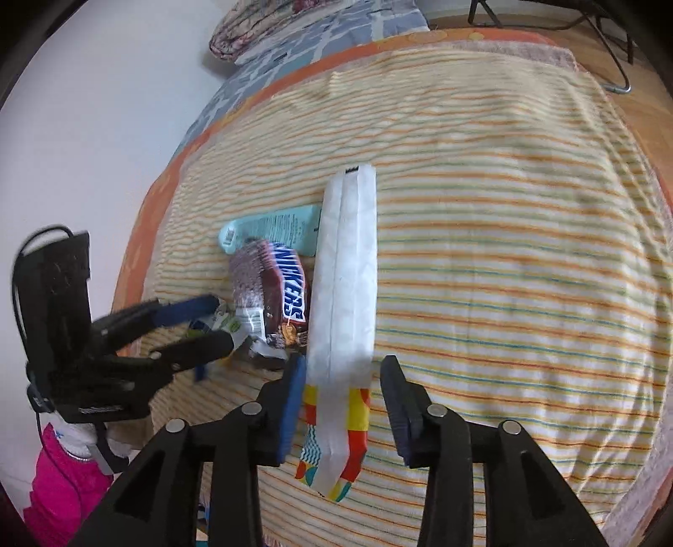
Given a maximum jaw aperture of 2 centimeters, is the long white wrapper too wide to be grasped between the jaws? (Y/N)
Y
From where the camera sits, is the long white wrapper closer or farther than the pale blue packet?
closer
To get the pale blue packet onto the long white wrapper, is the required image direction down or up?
down
